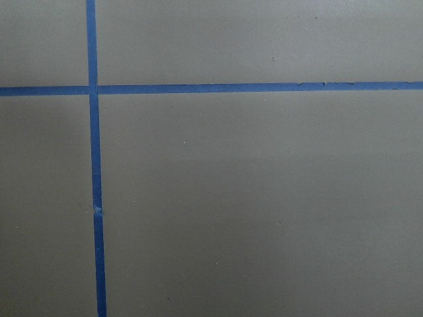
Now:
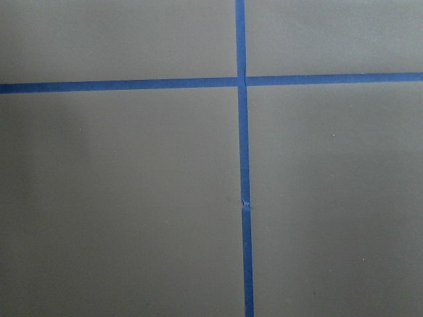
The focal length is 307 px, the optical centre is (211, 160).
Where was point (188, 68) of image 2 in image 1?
[40, 76]
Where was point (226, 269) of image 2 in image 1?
[78, 274]
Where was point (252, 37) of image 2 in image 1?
[103, 49]
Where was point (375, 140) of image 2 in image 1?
[224, 147]
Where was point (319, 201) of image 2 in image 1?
[171, 205]
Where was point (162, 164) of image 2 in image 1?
[13, 170]
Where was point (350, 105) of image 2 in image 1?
[200, 114]
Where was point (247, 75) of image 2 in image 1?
[98, 84]
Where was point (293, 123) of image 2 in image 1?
[144, 130]
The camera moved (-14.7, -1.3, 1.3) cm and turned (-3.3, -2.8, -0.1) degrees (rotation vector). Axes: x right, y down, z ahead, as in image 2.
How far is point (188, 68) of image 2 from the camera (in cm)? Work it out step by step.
Match in image 1: (40, 76)
Lens distortion: small
Without the rotation = (40, 76) rotated by (3.3, 2.8, 0.1) degrees = (57, 59)
Disparity in x = 57 − 188 = -131 px
Pixels from centre = 57 − 211 = -154 px
Depth = (focal length × move right − pixels from centre × move ahead) / disparity = (307 × (-14.7) − (-154) × 1.3) / (-131) = (-4512.9 − (-200.2)) / (-131) = -4312.7 / (-131) = 32.9 cm
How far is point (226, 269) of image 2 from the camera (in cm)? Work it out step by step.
Match in image 1: (78, 274)
Lens distortion: small
Without the rotation = (78, 274) rotated by (3.3, 2.8, 0.1) degrees = (98, 252)
Disparity in x = 98 − 226 = -128 px
Pixels from centre = 98 − 211 = -113 px
Depth = (focal length × move right − pixels from centre × move ahead) / disparity = (307 × (-14.7) − (-113) × 1.3) / (-128) = (-4512.9 − (-146.9)) / (-128) = -4366 / (-128) = 34.1 cm
